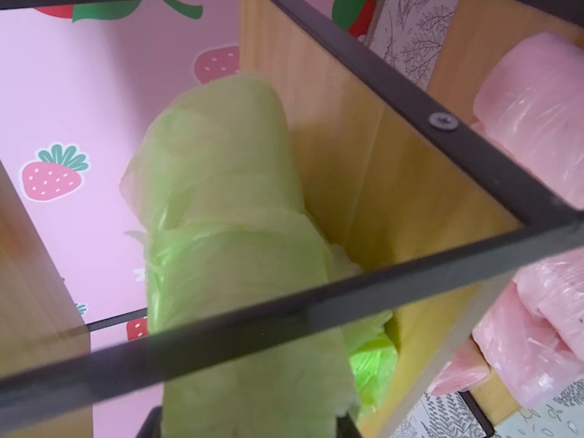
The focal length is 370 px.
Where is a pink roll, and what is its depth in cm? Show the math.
Pixel: (529, 356)
Endpoints: (499, 377), (552, 327)
Span in the image = √((552 − 499)² + (377 − 327)²) = 73 px
True span ≈ 4.5 cm
Depth = focal length × true span ÷ span in the image = 370 × 4.5 ÷ 73 = 22.8 cm
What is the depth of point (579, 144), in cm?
17.7
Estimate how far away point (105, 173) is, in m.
0.47
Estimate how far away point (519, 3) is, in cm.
22.9
